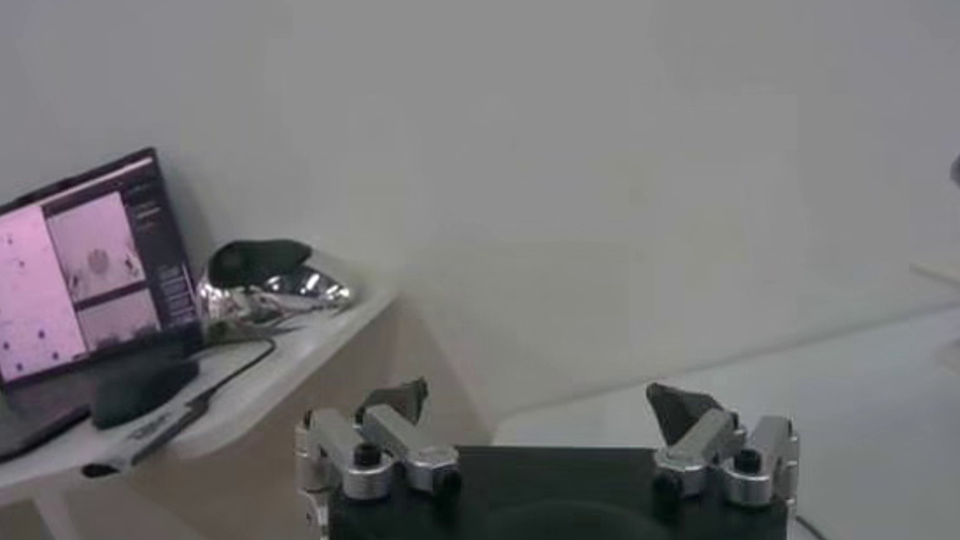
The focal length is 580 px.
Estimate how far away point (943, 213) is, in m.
0.606
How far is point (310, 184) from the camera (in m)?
0.721
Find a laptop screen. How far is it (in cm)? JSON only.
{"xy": [77, 269], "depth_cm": 77.2}
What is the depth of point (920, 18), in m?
0.571
